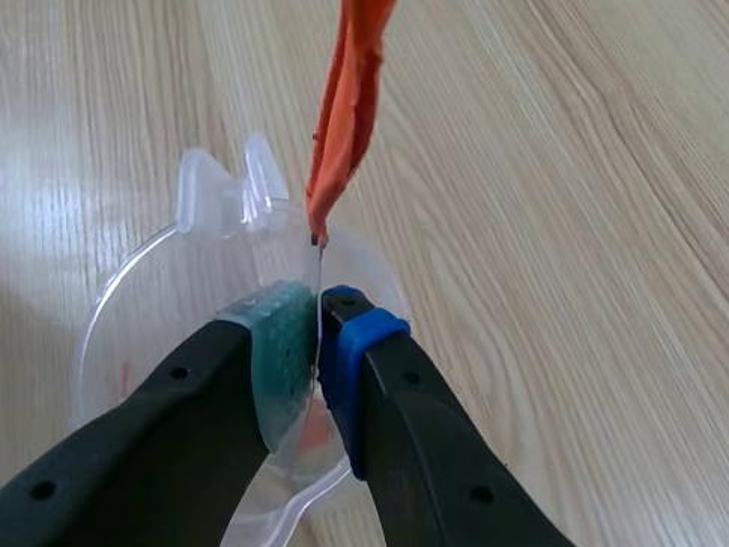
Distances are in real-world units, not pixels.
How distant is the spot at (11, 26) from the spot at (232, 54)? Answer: 16.5 cm
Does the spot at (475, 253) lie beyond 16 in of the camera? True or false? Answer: false
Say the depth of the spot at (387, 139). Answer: 30.7 cm
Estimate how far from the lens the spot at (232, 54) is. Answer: 35.3 cm
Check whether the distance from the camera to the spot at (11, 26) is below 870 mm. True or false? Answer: true
